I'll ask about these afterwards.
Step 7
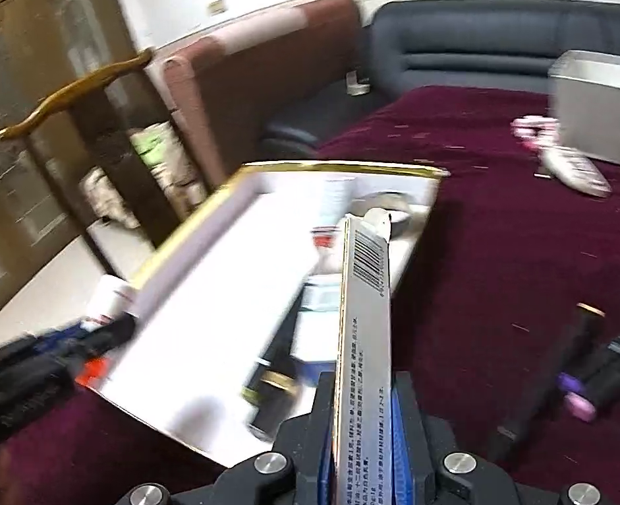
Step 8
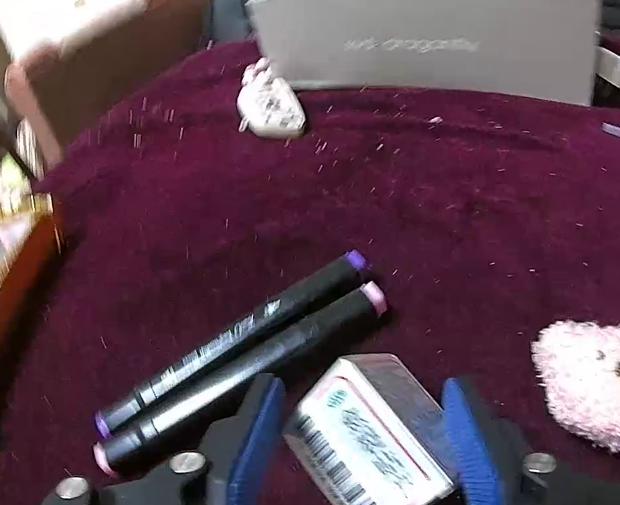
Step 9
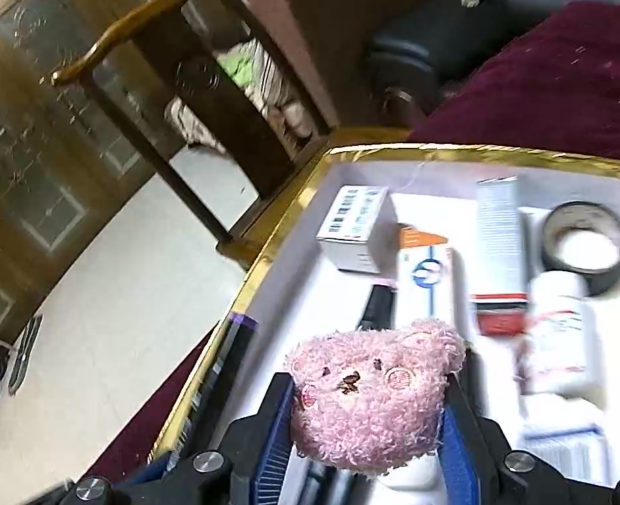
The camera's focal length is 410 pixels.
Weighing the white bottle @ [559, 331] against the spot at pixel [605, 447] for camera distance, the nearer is the spot at pixel [605, 447].
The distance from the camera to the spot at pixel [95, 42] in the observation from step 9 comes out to 217 cm.
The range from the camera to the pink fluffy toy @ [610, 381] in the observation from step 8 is 9 cm.
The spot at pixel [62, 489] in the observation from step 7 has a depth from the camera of 24 cm.
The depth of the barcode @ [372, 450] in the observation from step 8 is 9 cm.
